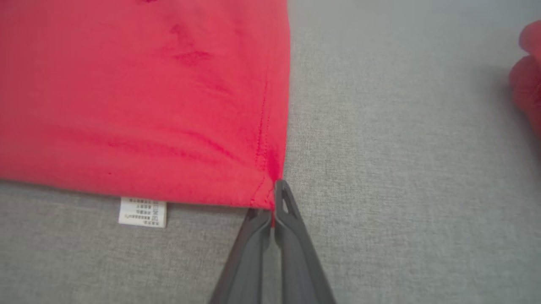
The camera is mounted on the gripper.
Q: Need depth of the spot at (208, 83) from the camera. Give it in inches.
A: 5.7
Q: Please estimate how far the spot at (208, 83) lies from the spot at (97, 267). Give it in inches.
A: 5.0
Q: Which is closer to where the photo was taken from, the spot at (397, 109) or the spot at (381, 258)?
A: spot at (381, 258)
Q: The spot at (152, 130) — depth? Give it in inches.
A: 5.0
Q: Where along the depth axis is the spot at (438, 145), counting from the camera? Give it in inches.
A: 5.2
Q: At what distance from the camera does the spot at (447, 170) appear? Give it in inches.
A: 4.8
